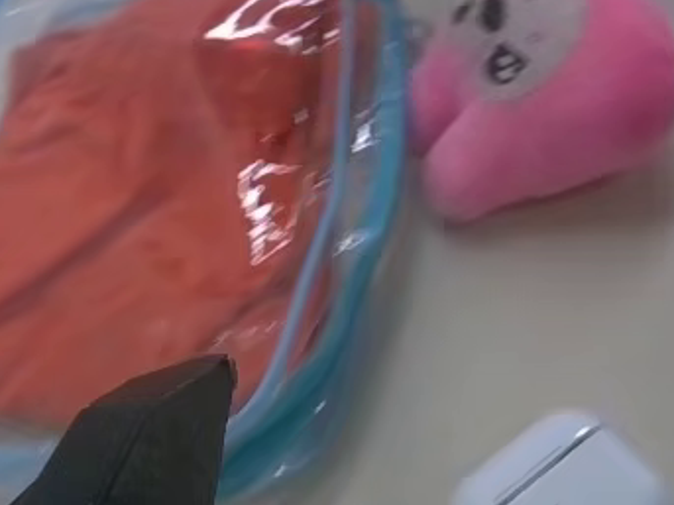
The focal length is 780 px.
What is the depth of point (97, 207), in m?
0.291
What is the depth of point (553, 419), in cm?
21.8
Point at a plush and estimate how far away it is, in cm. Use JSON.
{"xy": [545, 93], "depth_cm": 23.4}
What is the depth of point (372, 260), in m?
0.249
